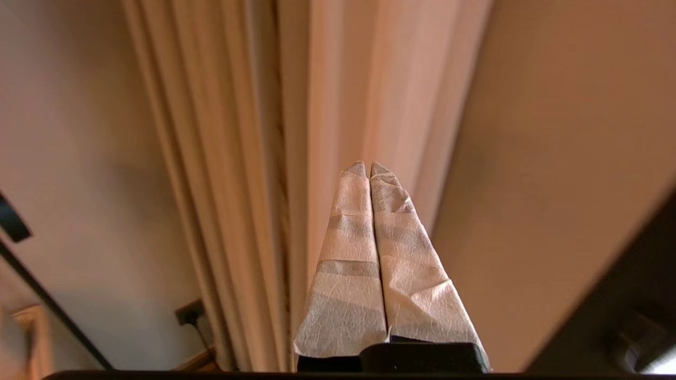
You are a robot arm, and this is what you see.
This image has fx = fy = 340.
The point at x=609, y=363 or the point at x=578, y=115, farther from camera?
point at x=609, y=363
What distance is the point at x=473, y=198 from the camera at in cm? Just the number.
43.7
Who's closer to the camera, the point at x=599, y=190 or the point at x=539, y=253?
point at x=599, y=190
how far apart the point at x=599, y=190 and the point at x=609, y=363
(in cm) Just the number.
29.0
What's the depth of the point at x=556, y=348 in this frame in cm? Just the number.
51.4
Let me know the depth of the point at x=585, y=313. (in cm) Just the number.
45.8
